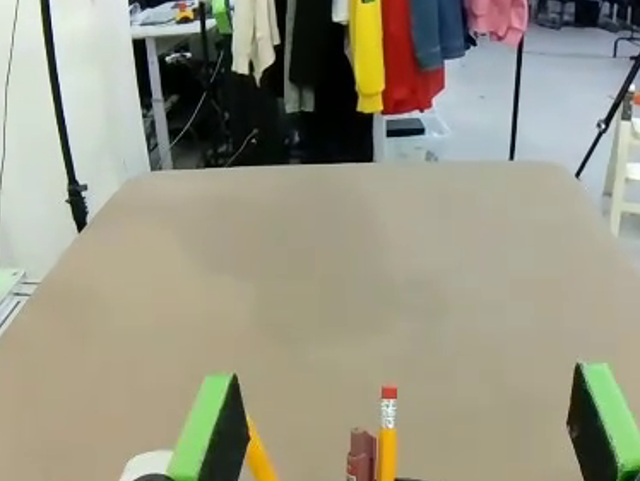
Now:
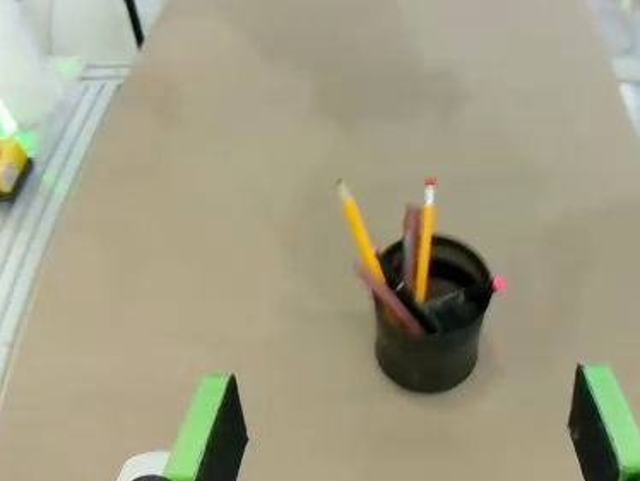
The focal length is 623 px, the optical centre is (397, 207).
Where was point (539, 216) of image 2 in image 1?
[558, 447]
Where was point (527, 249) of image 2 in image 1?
out of view
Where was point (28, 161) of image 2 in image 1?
out of view
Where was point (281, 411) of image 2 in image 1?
out of view
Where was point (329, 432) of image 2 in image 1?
out of view
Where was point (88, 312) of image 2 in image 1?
out of view
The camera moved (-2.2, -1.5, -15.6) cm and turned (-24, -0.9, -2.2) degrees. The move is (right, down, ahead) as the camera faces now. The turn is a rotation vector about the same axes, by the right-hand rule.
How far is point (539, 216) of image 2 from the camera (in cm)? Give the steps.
Same point in image 1: (558, 447)
Lens distortion: too large to triangulate
Depth by eye: about 57.7 cm
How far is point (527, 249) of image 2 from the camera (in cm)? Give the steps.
Same point in image 1: out of view, so can't triangulate
Depth by eye: about 55.4 cm
